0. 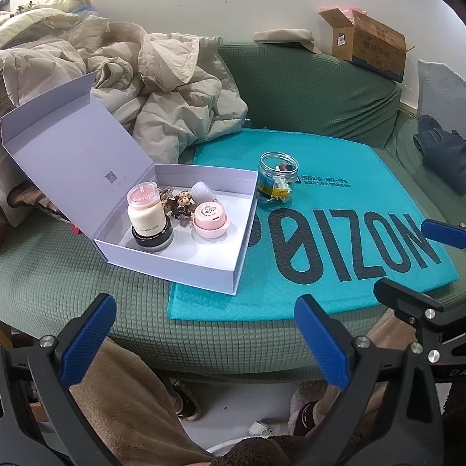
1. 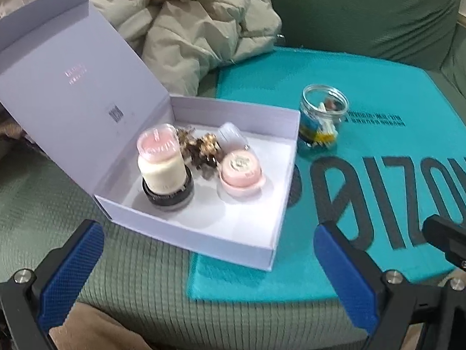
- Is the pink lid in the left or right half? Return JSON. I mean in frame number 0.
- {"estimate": "left"}
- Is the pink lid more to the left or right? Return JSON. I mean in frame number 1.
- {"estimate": "left"}
